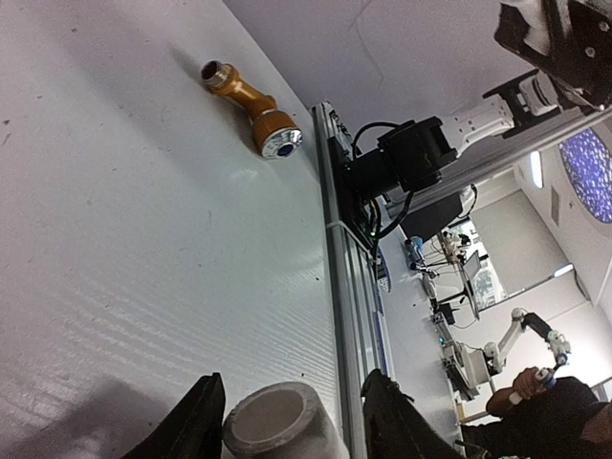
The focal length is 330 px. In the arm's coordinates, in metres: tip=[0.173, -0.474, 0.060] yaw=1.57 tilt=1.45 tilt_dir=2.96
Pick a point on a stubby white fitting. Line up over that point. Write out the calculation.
Stubby white fitting: pixel (277, 421)
Spot straight below the gripper: (289, 391)
Offset right in the image ≈ -0.002 m
Offset up in the image ≈ -0.011 m
Image right, in the arm's axes = (cos(yaw), sin(yaw)) = (cos(1.57), sin(1.57)) = (0.001, 1.000)
Image up, in the arm's axes = (-sin(yaw), cos(yaw)) = (-1.000, 0.001)
Move = offset right × image right + offset up × image up = -0.002 × (0.001, 1.000) + (-0.011) × (-1.000, 0.001) = (0.011, -0.002) m
Target = tip + move = (0.173, -0.474) + (0.011, -0.002) = (0.184, -0.476) m
Length of the move = √(0.011² + (-0.002)²) = 0.011 m
Lined up to begin with (within 0.02 m)? 0.011 < 0.02, so yes
